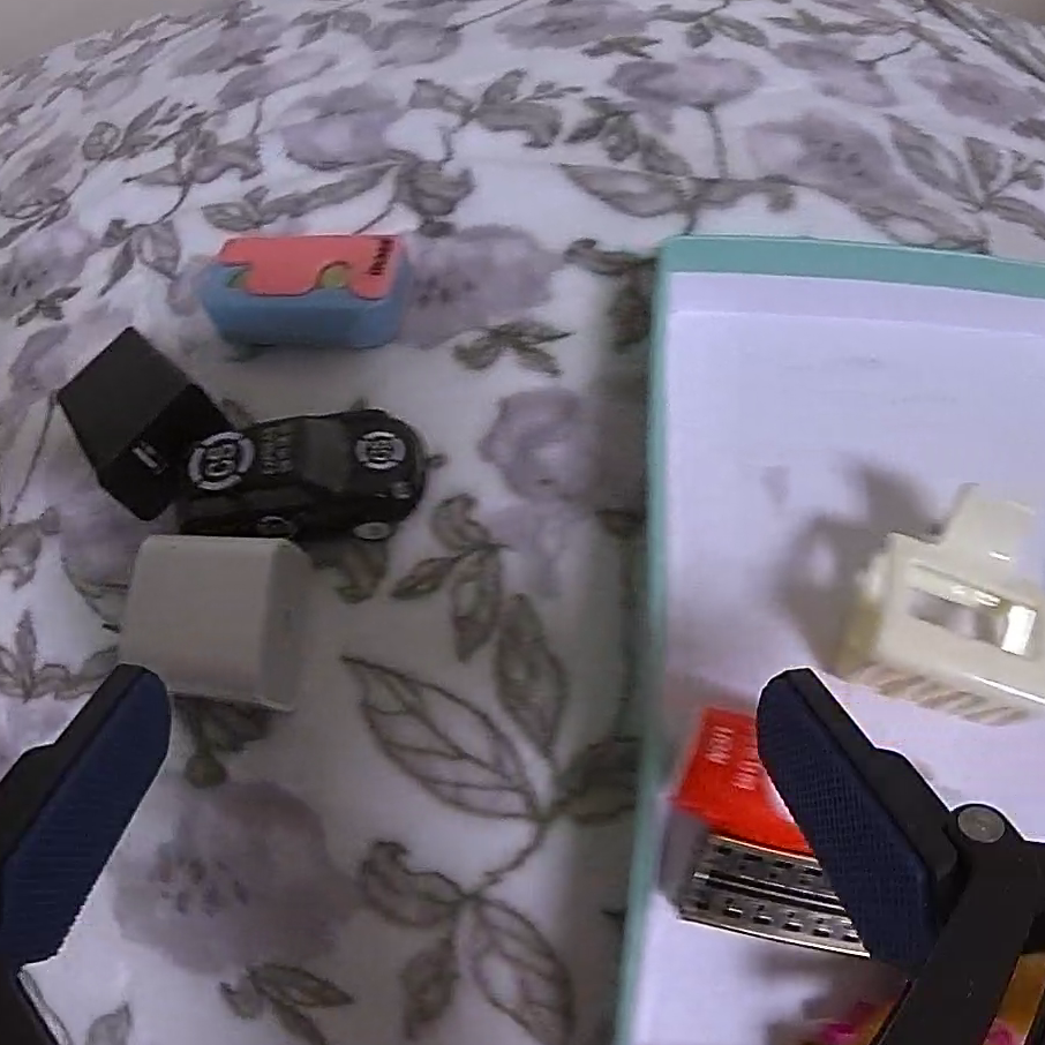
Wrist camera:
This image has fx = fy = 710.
gripper opening for the black toy car near (351, 470): 34 millimeters.
true length of the black toy car near (351, 470): 65 millimeters.
depth reading for the black toy car near (351, 470): 187 millimeters.
